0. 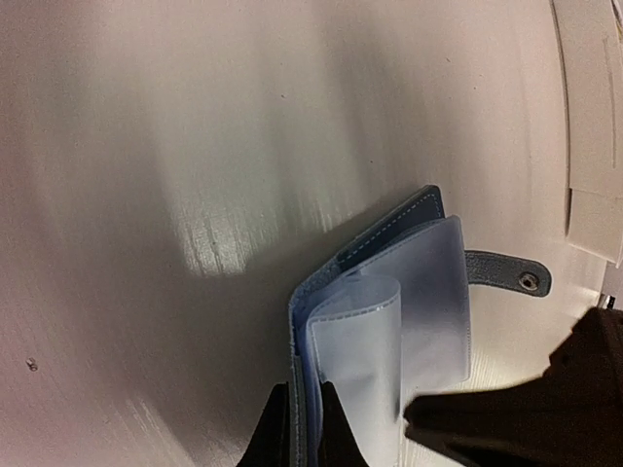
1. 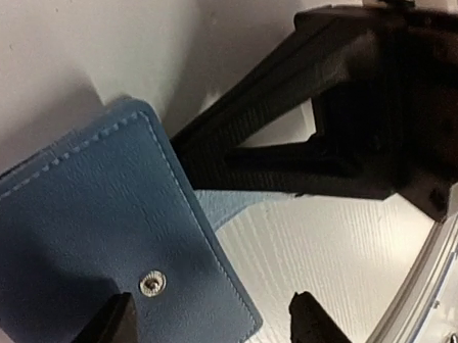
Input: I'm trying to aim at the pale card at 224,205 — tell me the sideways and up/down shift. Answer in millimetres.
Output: right by 5, up by 1
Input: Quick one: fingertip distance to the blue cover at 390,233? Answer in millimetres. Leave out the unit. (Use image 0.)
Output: 67
